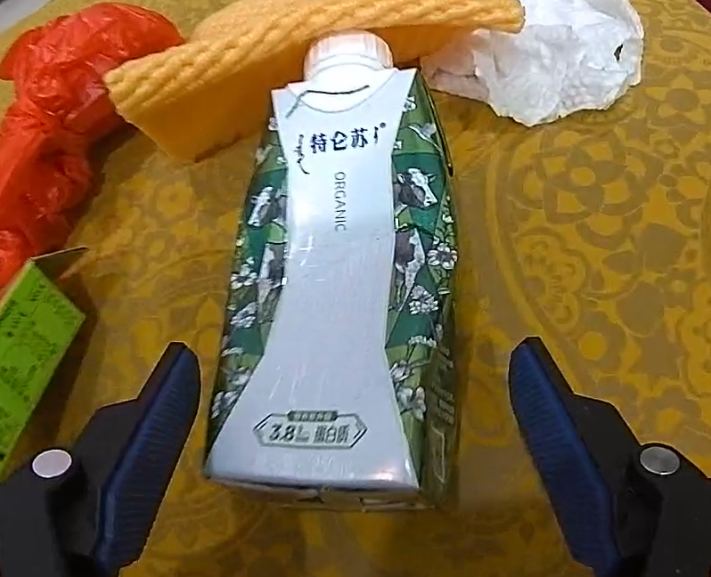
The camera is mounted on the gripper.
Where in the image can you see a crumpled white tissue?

[557, 44]

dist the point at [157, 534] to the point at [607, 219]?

Best guess: 16.6 cm.

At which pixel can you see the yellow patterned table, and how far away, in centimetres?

[663, 255], 14.5 cm

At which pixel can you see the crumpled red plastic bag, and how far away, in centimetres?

[31, 166], 18.1 cm

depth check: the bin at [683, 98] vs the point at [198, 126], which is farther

No bin in view, so I can't say.

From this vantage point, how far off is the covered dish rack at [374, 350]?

No covered dish rack in view, so I can't say.

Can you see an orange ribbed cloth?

yes

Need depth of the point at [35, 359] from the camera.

The depth is 15.4 cm.

